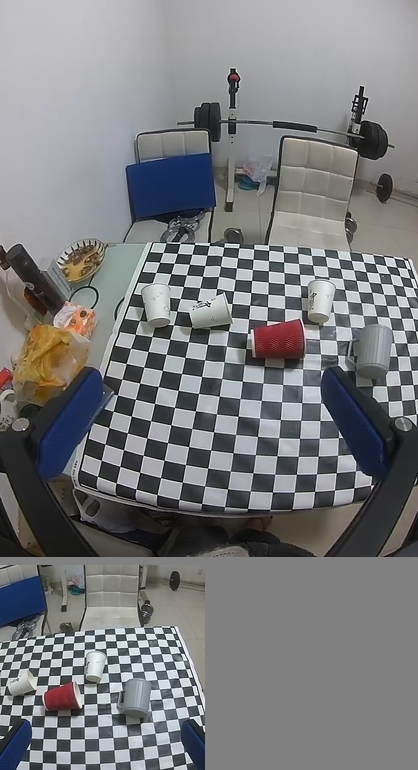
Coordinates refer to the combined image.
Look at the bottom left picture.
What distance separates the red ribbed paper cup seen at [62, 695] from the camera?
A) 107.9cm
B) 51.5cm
B) 51.5cm
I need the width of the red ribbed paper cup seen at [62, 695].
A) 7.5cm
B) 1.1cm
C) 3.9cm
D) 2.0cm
A) 7.5cm
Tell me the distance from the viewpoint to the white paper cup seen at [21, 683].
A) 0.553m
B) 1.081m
A) 0.553m
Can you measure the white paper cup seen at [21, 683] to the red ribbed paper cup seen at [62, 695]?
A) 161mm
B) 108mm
A) 161mm
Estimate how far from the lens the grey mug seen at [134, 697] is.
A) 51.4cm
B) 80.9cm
A) 51.4cm
